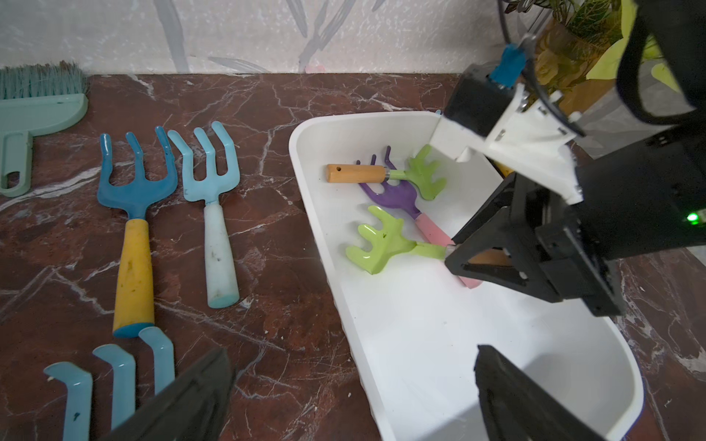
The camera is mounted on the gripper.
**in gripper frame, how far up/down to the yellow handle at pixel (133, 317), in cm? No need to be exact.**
down by 6

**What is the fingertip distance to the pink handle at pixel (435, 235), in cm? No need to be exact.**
24

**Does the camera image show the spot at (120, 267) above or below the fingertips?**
above

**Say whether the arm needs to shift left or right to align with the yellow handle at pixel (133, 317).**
left

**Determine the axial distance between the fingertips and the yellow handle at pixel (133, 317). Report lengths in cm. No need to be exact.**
8

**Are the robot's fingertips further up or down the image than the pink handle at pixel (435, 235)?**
down

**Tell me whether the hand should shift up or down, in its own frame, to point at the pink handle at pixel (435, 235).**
down

